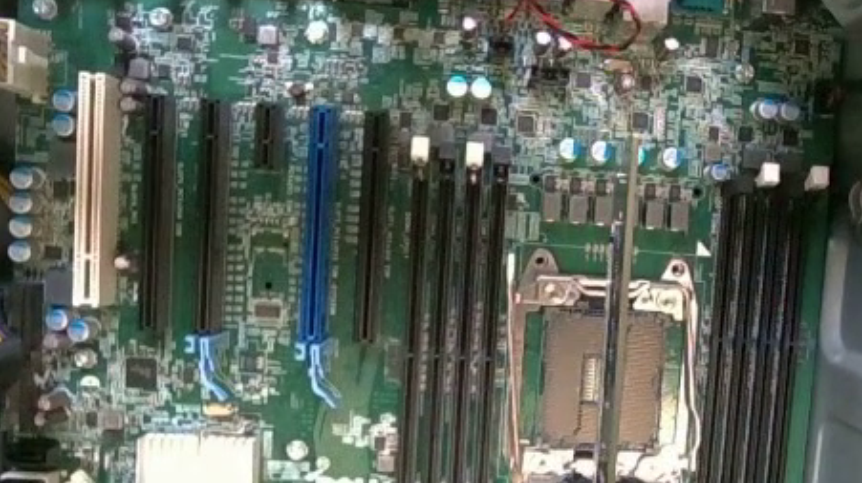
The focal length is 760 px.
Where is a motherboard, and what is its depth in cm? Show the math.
Position in the image: (320, 230)
Endpoints: (44, 338), (813, 340)
Size in pixels = √((813 - 44)² + (340 - 338)²) = 769 px
True size ≈ 30.3 cm
Distance = focal length · true size / size in pixels = 760 · 30.3 / 769 = 29.9 cm
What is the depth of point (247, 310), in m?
0.30
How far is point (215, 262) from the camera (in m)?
0.29
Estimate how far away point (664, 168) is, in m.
0.31
